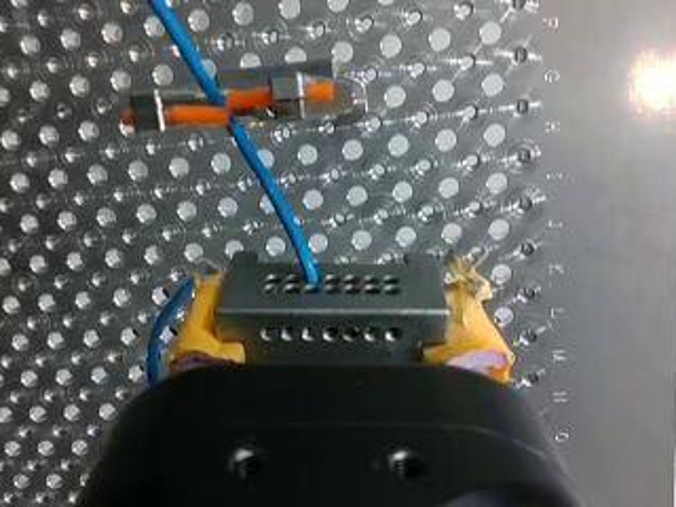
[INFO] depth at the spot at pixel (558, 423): 318 millimeters
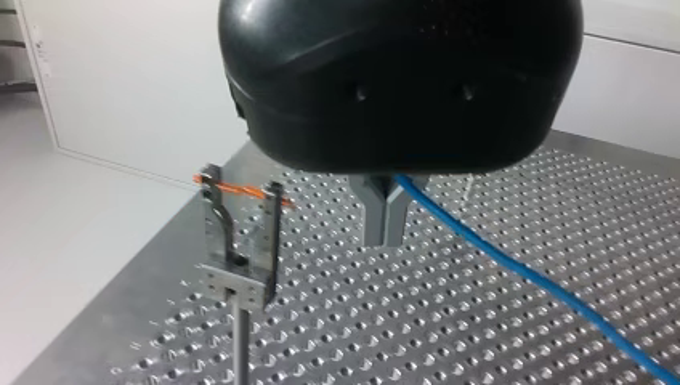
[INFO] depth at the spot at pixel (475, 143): 89 millimeters
